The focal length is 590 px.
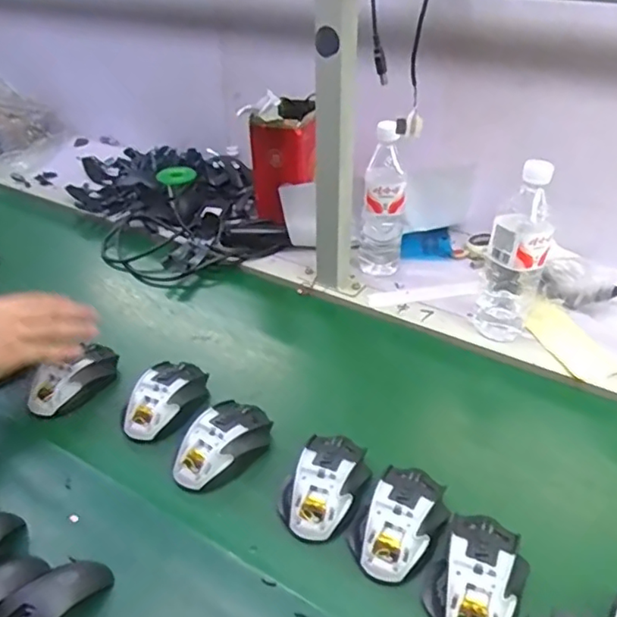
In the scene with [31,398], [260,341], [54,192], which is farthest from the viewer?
[54,192]

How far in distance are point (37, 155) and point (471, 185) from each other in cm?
93.5

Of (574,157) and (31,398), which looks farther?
(574,157)

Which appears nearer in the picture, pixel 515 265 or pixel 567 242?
pixel 515 265

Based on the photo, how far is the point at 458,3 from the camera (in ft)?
2.528

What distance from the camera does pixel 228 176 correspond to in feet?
3.641

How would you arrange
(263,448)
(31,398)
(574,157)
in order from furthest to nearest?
(574,157), (31,398), (263,448)

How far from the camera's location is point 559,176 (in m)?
0.880

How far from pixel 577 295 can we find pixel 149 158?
854 mm

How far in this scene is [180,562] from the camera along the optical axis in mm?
527

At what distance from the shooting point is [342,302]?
2.817 feet

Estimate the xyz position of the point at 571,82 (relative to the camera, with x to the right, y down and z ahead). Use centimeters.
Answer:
(36.0, -30.9, 80.8)

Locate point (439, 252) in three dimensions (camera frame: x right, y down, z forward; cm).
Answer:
(21.4, -9.2, 96.6)

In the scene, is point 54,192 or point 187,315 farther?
point 54,192

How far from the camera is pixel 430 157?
906 millimetres

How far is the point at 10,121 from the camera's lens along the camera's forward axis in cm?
133.0

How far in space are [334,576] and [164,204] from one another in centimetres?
74.8

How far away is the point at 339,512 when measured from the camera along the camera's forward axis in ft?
1.797

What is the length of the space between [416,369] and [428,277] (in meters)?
0.182

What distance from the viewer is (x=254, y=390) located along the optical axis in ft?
2.363

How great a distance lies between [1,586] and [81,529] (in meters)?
0.083

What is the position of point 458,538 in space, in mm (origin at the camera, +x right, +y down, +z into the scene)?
(128, 196, 503)

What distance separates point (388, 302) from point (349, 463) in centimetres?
32.9
